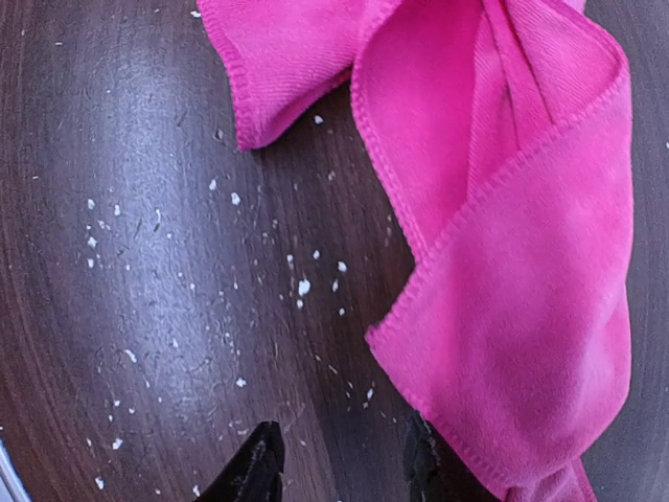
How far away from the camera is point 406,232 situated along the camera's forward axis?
12.6 cm

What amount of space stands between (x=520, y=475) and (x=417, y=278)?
93 millimetres

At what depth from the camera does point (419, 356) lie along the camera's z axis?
12.0 centimetres

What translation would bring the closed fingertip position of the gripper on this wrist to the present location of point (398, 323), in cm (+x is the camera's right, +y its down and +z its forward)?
(1.8, -2.9, 2.5)

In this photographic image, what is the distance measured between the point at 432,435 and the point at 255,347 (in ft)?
0.234

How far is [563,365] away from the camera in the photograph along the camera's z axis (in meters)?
0.110

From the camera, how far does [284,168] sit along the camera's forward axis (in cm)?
12.3

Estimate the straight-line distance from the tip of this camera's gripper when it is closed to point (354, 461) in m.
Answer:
0.051

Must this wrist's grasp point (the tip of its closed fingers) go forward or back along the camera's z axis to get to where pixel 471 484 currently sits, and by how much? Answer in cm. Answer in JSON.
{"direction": "back", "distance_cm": 3.4}

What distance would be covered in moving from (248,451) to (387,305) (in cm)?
7.3

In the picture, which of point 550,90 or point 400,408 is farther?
point 400,408

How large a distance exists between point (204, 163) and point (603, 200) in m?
0.147

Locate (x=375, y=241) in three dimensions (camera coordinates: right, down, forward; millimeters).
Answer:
(13, -3, 127)

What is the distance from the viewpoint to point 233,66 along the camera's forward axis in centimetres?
9.2

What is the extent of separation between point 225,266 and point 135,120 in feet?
0.225

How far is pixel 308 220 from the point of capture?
0.410 feet

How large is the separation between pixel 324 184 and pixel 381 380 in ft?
0.251

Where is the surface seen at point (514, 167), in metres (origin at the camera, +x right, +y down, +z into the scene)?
(0.058, -0.027, 0.106)

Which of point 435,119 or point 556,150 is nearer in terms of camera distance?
point 556,150

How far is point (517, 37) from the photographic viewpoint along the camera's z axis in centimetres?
10.2

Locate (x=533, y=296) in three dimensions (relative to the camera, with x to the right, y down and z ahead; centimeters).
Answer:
(6.9, 1.7, 11.3)

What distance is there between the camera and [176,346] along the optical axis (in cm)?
12.1

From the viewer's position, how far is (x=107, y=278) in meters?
0.117

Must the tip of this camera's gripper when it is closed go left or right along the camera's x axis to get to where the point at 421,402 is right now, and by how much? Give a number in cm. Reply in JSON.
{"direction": "right", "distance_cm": 2.9}

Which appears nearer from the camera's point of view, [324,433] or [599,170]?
[599,170]
